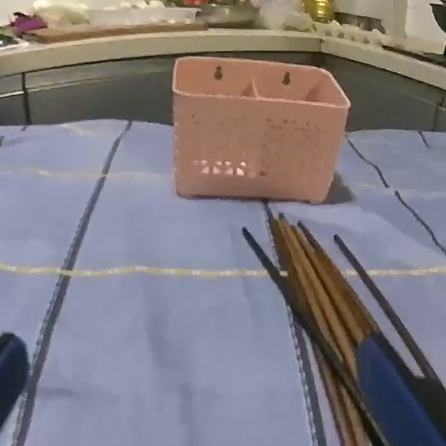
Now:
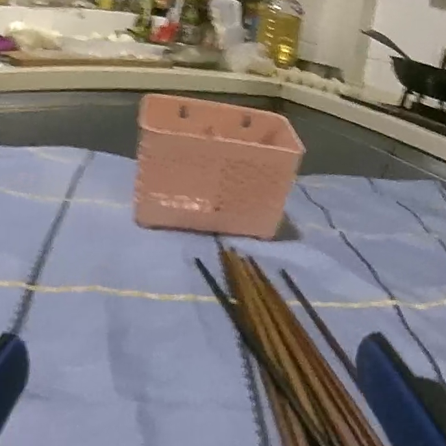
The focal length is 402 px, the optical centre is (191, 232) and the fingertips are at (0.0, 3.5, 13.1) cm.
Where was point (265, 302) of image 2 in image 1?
[319, 273]
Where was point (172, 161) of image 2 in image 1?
[210, 126]
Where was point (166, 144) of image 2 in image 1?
[203, 108]
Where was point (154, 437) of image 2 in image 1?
[197, 432]
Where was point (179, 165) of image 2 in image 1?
[218, 129]
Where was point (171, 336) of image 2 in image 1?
[217, 316]
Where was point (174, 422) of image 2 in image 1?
[219, 413]
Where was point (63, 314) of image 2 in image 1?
[100, 300]
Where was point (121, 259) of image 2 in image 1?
[161, 234]
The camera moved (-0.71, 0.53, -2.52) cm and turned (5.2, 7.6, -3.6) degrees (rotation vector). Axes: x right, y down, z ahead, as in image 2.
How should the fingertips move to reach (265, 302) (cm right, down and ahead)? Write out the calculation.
In image 1: (319, 273)
Lens distortion: small
Without the rotation = (319, 273) rotated by (-5.2, -7.6, 3.6) degrees = (260, 315)
Parallax in y = 315 - 302 = 13 px
Pixels from centre = 315 - 232 = 83 px
Depth = (focal length * move down - pixels from centre * move ahead) / parallax = (402 * 0.53 - 83 * (-2.52)) / 13 = (213.06 - (-209.16)) / 13 = 422.22 / 13 = 32.5 cm
Right of the camera: about 6.1 cm
Down from the camera: about 5.8 cm
Offset = (right, down, depth) - fingertips = (6.1, 5.8, 32.5) - (0.0, 3.5, 13.1) = (6.1, 2.3, 19.4) cm
Between the fingers? no
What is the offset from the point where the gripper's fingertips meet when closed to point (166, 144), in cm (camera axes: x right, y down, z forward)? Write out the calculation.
In image 1: (203, 108)
Lens distortion: small
Without the rotation = (203, 108) rotated by (-5.2, -7.6, 3.6) degrees = (156, 146)
Parallax in x = 156 - 166 = -10 px
Pixels from centre = 156 - 191 = -35 px
Depth = (focal length * move right - pixels from centre * move ahead) / parallax = (402 * (-0.71) - (-35) * (-2.52)) / (-10) = (-285.42 - 88.2) / (-10) = -373.62 / (-10) = 37.4 cm
Right of the camera: about -2.4 cm
Down from the camera: about -8.3 cm
Offset = (right, down, depth) - fingertips = (-2.4, -8.3, 37.4) - (0.0, 3.5, 13.1) = (-2.4, -11.8, 24.3) cm
Between the fingers? no
